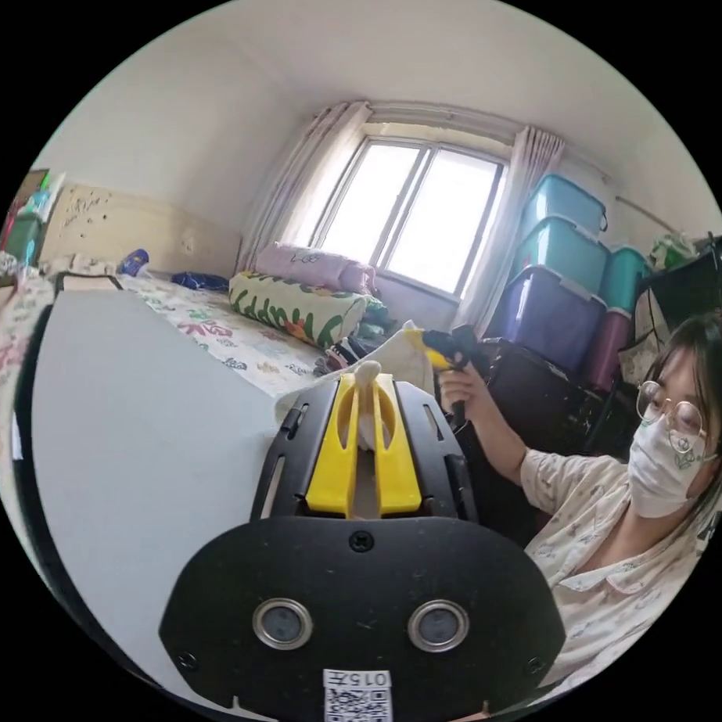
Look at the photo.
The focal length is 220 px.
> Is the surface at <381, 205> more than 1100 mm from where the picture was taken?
yes
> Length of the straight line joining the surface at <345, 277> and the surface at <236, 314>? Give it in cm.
The distance is about 80.1 cm.
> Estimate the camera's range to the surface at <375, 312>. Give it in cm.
Roughly 137.1 cm.
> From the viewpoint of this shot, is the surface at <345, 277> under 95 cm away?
no
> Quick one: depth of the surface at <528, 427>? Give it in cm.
Roughly 87.2 cm from the viewpoint.
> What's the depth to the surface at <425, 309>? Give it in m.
1.758 m or so.
